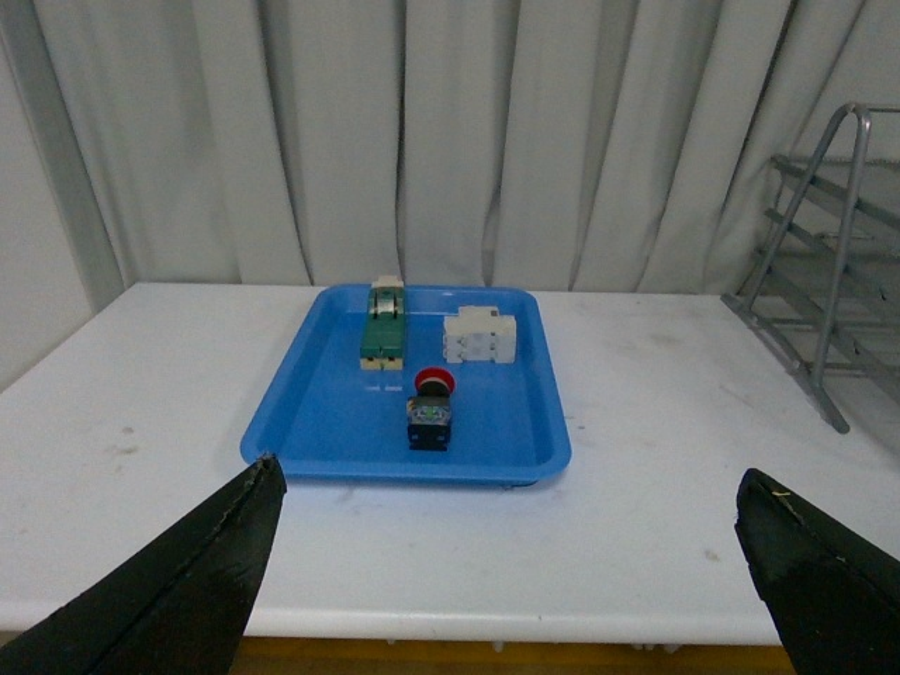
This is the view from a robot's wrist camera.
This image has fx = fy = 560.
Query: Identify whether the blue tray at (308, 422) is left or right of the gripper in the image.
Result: Left
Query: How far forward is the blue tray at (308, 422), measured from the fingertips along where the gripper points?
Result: Approx. 33.2 centimetres
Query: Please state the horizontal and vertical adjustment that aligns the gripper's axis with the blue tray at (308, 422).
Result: 13.7 centimetres to the left / 24.8 centimetres down
